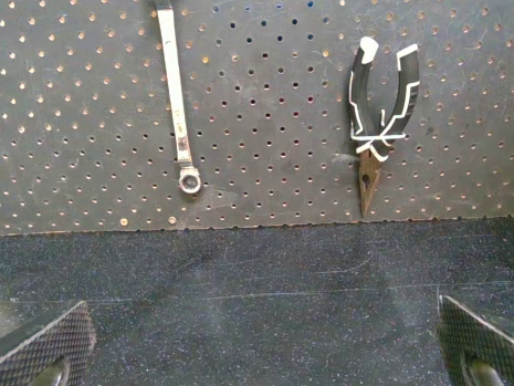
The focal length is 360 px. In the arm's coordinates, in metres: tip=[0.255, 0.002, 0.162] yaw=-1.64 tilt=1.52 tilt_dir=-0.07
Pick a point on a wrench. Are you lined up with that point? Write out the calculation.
Wrench: at (175, 93)
Spot straight below the gripper: below the image
Error right in the image: about -0.085 m
Error up in the image: about 0.239 m
Image right, in the arm's axes = (cos(yaw), sin(yaw)) = (cos(-1.64), sin(-1.64)) = (-0.069, -0.998)
Image up, in the arm's axes = (-sin(yaw), cos(yaw)) = (0.998, -0.069)
Move = error right * image right + error up * image up = -0.085 * (-0.069, -0.998) + 0.239 * (0.998, -0.069) = (0.244, 0.068) m
New position = tip + move = (0.255, 0.002) + (0.244, 0.068) = (0.499, 0.070) m
Distance to move = sqrt(0.244^2 + 0.068^2) = 0.253 m
Lined up (within 0.02 m)? 0.253 >= 0.02, so no
